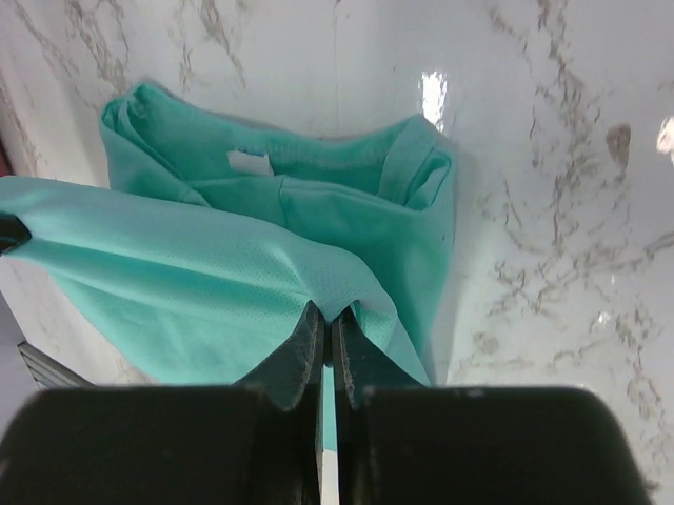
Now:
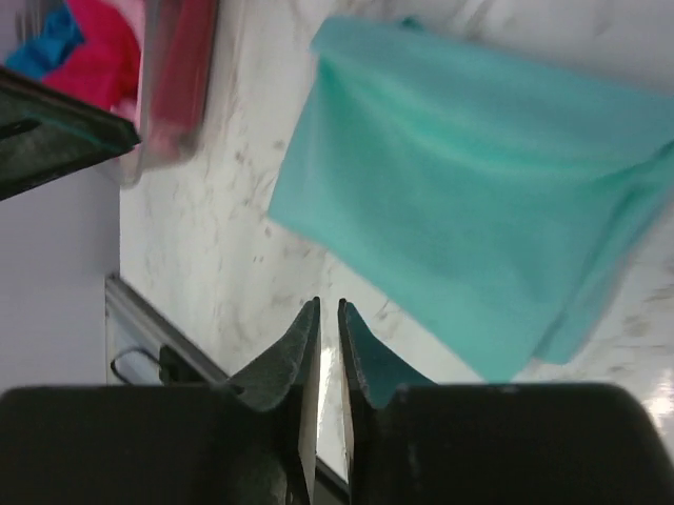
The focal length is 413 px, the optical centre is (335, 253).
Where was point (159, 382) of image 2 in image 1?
hidden
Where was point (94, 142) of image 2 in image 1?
moved
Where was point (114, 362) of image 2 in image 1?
hidden
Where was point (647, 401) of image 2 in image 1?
on the gripper
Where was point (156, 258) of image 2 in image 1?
[48, 322]
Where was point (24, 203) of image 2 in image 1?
out of view
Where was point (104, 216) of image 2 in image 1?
out of view
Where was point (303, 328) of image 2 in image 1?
on the gripper
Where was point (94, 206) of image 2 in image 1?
out of view
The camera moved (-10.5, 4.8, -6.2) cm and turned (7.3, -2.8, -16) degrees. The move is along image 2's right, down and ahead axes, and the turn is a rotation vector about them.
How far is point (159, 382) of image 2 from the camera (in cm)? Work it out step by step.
In image 1: hidden, so can't triangulate
Estimated depth ≈ 66.5 cm
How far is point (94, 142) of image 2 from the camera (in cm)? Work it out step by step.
In image 1: it moved, so can't triangulate
Estimated depth ≈ 18.9 cm
